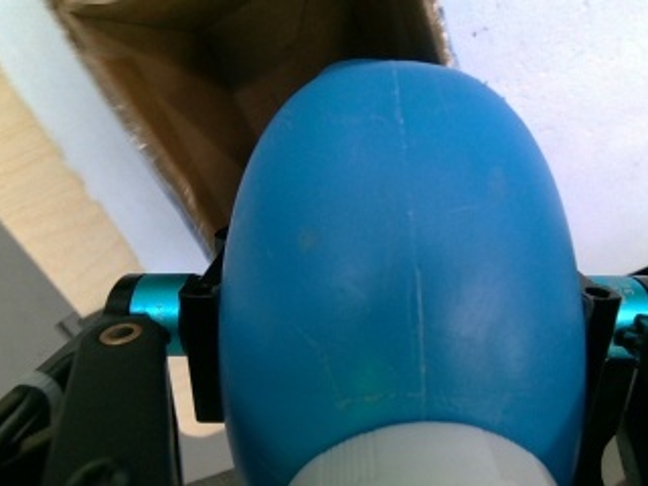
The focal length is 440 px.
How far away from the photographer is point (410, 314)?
64 millimetres

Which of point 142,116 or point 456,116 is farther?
point 142,116

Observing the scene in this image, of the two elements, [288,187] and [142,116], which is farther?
[142,116]

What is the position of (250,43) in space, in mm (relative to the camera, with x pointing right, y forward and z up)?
(-46, 275, 124)

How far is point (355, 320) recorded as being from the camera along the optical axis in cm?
6.5

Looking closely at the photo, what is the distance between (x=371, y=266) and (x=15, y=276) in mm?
1215

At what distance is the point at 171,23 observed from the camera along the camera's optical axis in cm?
19.9

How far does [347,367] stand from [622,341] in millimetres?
55

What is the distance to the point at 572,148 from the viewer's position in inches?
12.02

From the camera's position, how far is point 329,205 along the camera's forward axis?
72 mm

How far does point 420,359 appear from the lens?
62 mm

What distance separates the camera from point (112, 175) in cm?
31.6

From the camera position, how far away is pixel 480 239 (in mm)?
69

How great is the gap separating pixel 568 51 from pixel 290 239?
295 mm

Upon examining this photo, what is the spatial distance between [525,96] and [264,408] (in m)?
0.295

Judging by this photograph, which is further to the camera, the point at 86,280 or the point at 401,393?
the point at 86,280

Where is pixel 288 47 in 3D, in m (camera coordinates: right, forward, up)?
(-0.022, 0.277, 0.123)

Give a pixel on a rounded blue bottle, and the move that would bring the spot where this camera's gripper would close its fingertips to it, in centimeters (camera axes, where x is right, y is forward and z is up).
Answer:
(403, 274), offset (-0.2, -4.7, 0.3)
